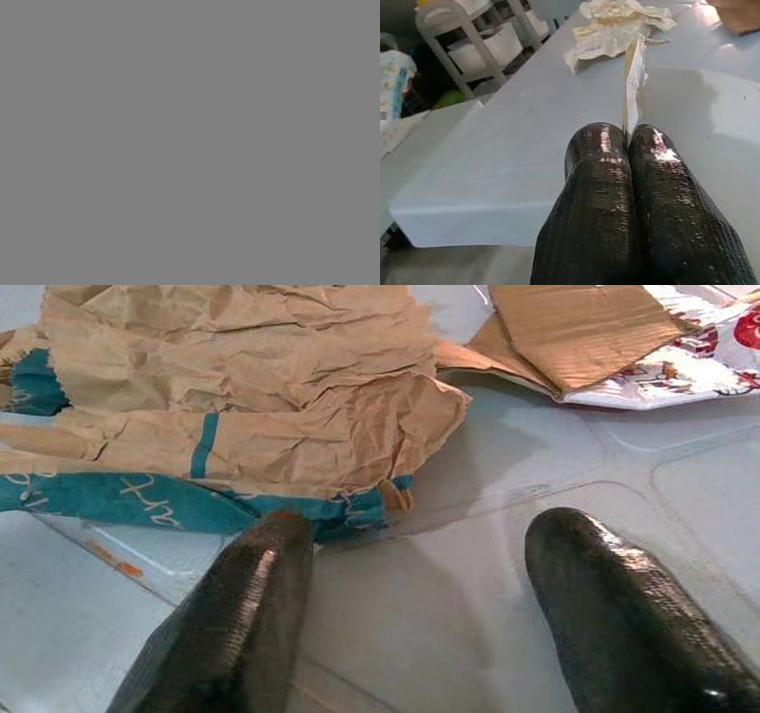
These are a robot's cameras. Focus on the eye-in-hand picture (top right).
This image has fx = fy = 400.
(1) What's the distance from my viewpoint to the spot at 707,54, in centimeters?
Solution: Approximately 32.3 centimeters
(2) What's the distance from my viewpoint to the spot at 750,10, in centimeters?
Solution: Approximately 32.7 centimeters
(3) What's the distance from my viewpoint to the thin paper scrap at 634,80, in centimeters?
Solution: Approximately 10.0 centimeters
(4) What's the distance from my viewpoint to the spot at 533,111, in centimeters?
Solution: Approximately 37.9 centimeters
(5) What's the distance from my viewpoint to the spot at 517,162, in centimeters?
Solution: Approximately 30.9 centimeters
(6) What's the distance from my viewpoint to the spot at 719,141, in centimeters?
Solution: Approximately 11.4 centimeters
